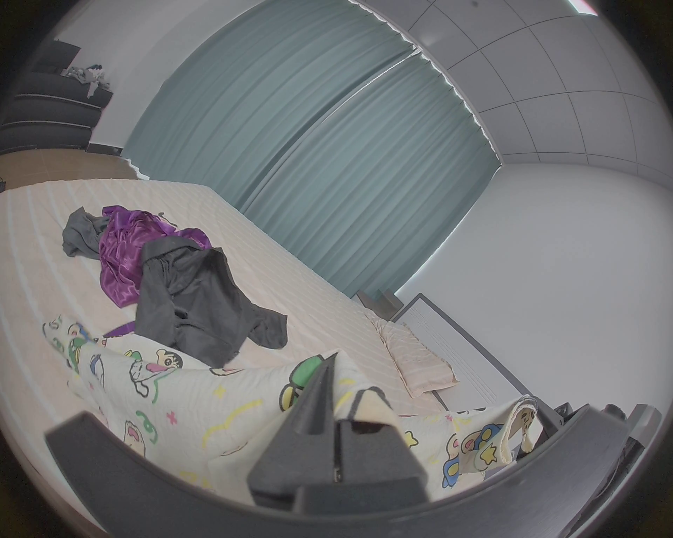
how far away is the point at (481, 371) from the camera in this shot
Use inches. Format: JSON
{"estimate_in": 32.1}
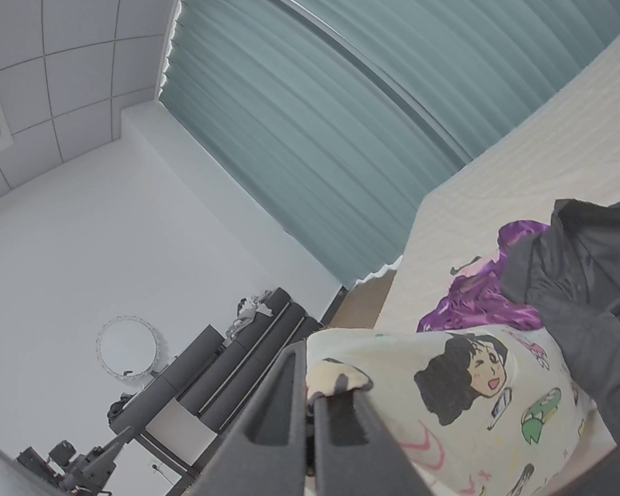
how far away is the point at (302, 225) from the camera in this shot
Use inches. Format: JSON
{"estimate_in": 90.2}
